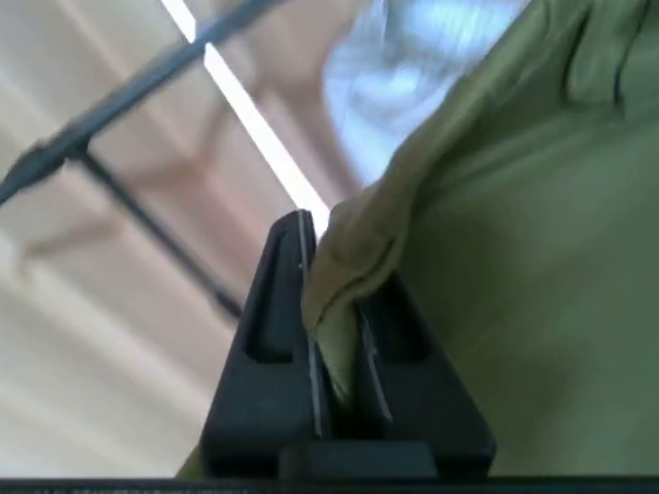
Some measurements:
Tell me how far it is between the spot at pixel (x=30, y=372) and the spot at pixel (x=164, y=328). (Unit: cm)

28 centimeters

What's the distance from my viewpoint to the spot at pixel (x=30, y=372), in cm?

82 centimeters

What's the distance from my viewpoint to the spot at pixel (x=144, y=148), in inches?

26 inches

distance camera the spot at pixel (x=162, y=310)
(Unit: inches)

33 inches

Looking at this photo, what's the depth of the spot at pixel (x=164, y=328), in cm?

84 centimeters

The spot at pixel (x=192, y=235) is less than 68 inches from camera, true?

yes

